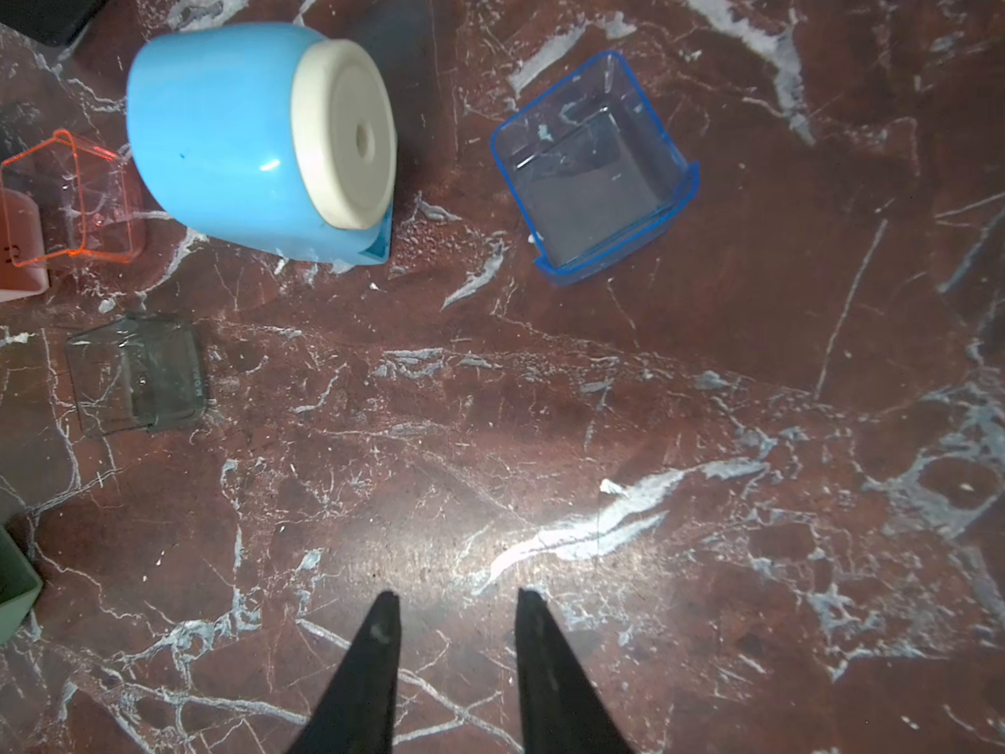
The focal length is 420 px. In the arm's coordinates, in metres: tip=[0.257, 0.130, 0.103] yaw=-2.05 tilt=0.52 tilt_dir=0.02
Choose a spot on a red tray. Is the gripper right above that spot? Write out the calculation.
Red tray: at (71, 195)
Where the gripper would land: (514, 492)
Error right in the picture ≈ -0.256 m
Error up in the picture ≈ 0.144 m
Picture right, in the arm's axes = (cos(yaw), sin(yaw)) = (cos(-2.05), sin(-2.05)) = (-0.461, -0.887)
Picture up, in the arm's axes = (-sin(yaw), cos(yaw)) = (0.887, -0.461)
Move = error right · picture right + error up · picture up = -0.256 · (-0.461, -0.887) + 0.144 · (0.887, -0.461) = (0.246, 0.161) m
New position = tip + move = (0.257, 0.130) + (0.246, 0.161) = (0.503, 0.291) m
Distance to move = √(0.246² + 0.161²) = 0.294 m
Lined up (within 0.02 m)? 0.294 ≥ 0.02, so no
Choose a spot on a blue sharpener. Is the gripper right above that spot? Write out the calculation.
Blue sharpener: at (254, 137)
Where the gripper would land: (514, 492)
Error right in the picture ≈ -0.059 m
Error up in the picture ≈ 0.110 m
Picture right, in the arm's axes = (cos(yaw), sin(yaw)) = (cos(-2.05), sin(-2.05)) = (-0.461, -0.887)
Picture up, in the arm's axes = (-sin(yaw), cos(yaw)) = (0.887, -0.461)
Move = error right · picture right + error up · picture up = -0.059 · (-0.461, -0.887) + 0.110 · (0.887, -0.461) = (0.125, 0.002) m
New position = tip + move = (0.257, 0.130) + (0.125, 0.002) = (0.382, 0.132) m
Distance to move = √(0.125² + 0.002²) = 0.125 m
Lined up (within 0.02 m)? 0.125 ≥ 0.02, so no
